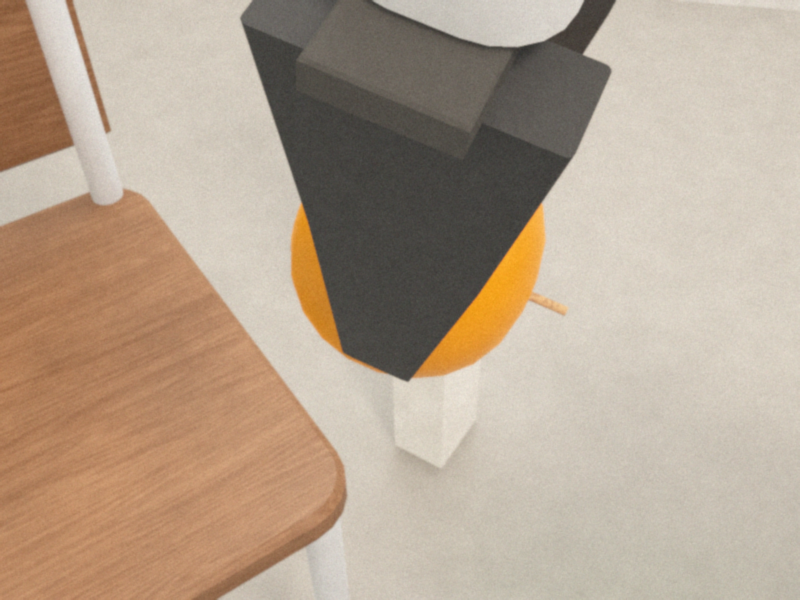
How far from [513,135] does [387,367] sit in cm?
10.8

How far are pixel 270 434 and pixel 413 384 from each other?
43.6cm

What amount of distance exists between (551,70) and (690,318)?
4.242ft

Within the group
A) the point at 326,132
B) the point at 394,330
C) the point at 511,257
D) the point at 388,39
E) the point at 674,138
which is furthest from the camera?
the point at 674,138

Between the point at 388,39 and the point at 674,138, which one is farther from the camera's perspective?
the point at 674,138

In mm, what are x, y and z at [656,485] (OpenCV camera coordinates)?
(324, 234, 1143)

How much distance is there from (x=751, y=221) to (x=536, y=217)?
138.0cm

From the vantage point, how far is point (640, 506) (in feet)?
3.68

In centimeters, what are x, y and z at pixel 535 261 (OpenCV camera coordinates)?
(3.3, -0.9, 22.0)

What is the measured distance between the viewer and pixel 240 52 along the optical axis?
1862 millimetres

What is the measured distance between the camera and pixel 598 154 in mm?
1612

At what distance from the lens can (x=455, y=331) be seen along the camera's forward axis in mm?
211

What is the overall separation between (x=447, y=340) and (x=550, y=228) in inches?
50.92

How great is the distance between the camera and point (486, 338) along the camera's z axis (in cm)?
21.8

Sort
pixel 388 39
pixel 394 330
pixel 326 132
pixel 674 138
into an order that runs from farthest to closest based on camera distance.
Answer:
pixel 674 138
pixel 394 330
pixel 326 132
pixel 388 39

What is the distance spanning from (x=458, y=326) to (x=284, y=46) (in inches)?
4.28

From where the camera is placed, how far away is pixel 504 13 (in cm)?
10.0

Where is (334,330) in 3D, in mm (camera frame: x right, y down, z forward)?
(-16, 7, 220)

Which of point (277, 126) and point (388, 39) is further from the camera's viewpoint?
point (277, 126)

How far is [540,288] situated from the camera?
1.39 metres

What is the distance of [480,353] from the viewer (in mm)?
224

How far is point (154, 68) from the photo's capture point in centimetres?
182.4
